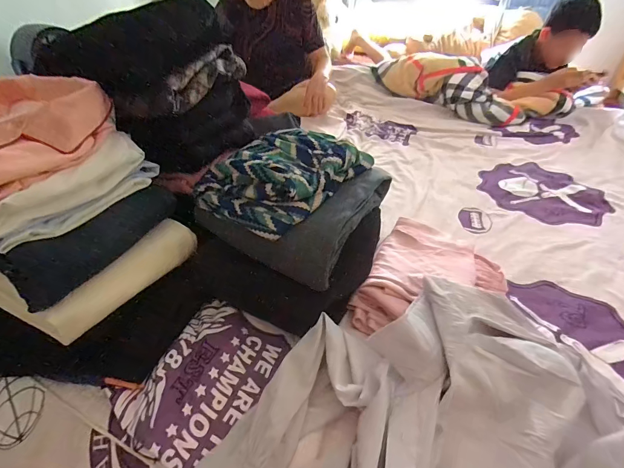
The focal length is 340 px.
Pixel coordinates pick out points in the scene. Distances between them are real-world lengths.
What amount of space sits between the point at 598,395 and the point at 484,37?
6.760 ft

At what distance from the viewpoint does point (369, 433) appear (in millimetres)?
389

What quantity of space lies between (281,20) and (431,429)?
4.640 ft

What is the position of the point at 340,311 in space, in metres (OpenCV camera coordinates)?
(0.047, 0.129, 0.563)

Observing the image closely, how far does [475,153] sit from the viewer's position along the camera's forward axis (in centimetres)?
109.4

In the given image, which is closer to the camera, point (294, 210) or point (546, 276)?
point (294, 210)

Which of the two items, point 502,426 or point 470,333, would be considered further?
point 470,333

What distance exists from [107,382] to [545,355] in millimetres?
591

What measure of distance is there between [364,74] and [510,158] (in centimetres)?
74.7

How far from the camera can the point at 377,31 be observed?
209.8cm

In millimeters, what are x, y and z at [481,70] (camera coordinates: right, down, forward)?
(665, -644, 1324)

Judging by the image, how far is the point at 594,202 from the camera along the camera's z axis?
0.879m

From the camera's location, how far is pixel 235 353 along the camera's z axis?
518mm

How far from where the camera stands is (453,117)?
1.335 m

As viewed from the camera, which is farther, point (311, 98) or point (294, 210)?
point (311, 98)

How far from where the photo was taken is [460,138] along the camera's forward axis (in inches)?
47.18

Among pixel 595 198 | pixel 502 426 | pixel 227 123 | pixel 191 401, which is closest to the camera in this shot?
pixel 502 426

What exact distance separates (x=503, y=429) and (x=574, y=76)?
1365 millimetres

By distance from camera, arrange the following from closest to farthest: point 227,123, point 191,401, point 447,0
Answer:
1. point 191,401
2. point 227,123
3. point 447,0

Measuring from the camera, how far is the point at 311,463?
0.403 m

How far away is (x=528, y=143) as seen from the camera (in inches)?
45.64

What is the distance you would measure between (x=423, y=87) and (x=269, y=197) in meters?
1.166

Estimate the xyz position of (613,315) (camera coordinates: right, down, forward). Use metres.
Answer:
(0.541, 0.147, 0.604)
